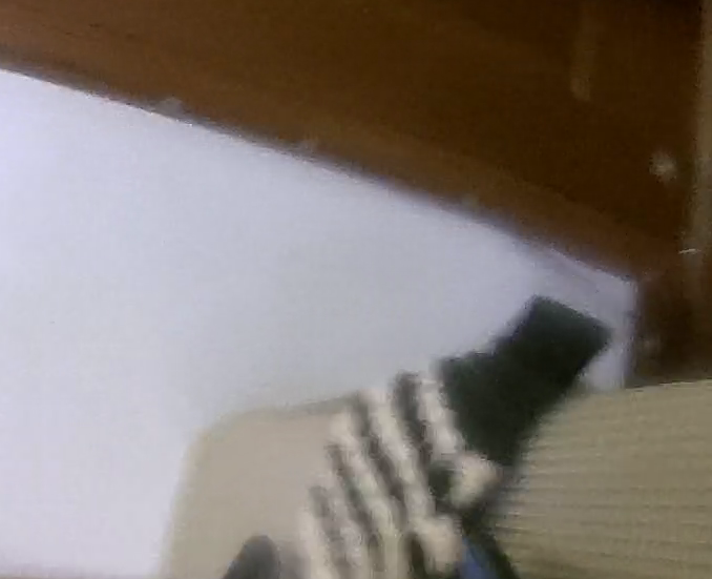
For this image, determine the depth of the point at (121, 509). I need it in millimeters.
587mm

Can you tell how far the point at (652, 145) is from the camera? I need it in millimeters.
830mm

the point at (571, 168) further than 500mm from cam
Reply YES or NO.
YES

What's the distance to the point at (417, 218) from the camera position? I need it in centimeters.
71.0cm

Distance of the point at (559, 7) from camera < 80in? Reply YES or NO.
YES

